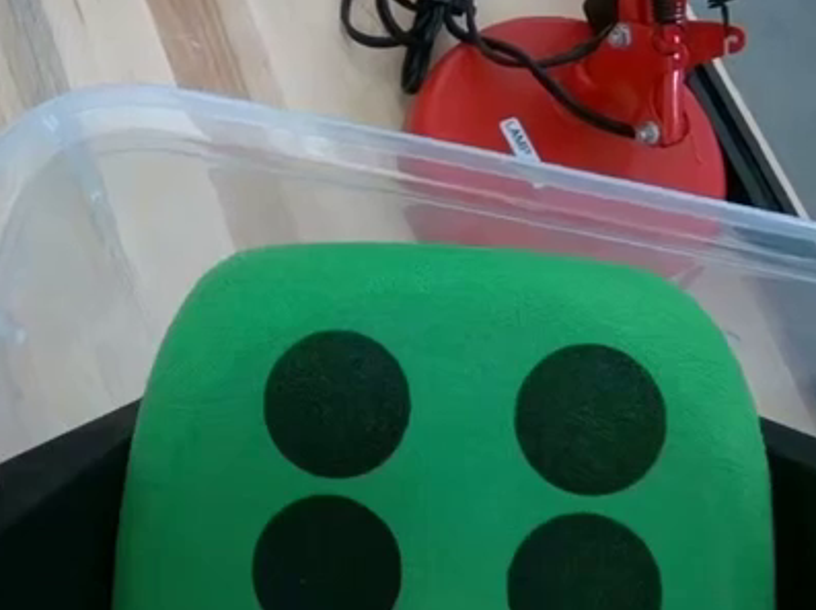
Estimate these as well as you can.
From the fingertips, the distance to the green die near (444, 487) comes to 0.040 metres.
